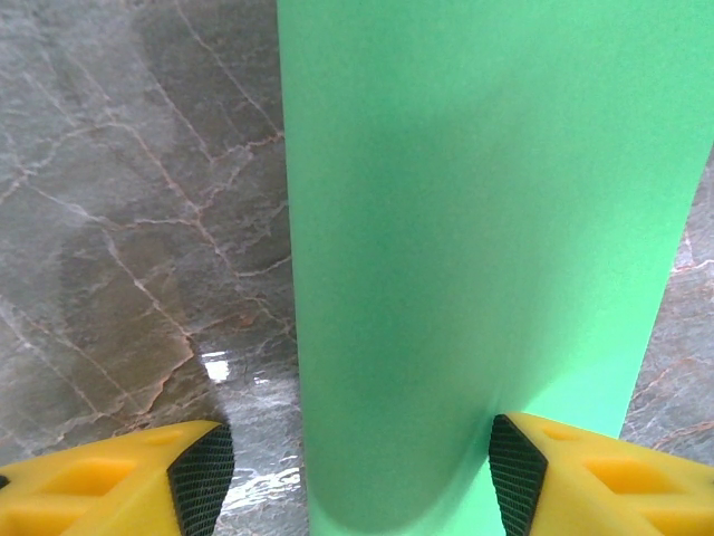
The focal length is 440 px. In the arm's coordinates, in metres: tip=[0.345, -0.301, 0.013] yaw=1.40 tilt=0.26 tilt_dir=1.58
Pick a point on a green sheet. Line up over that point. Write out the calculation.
Green sheet: at (497, 159)
Where the gripper would land: (355, 427)
Gap right in the image: about 0.028 m
Gap up in the image: about 0.056 m
Image right, in the arm's axes = (cos(yaw), sin(yaw)) = (cos(1.40), sin(1.40)) = (0.170, 0.985)
Image up, in the arm's axes = (-sin(yaw), cos(yaw)) = (-0.985, 0.170)
Move = gap right * image right + gap up * image up = 0.028 * (0.170, 0.985) + 0.056 * (-0.985, 0.170) = (-0.050, 0.037) m
Goal = tip + move = (0.345, -0.301) + (-0.050, 0.037) = (0.295, -0.264) m
Length of the move = sqrt((-0.050)^2 + 0.037^2) = 0.062 m
Lined up to begin with (within 0.02 m)? 0.062 >= 0.02, so no
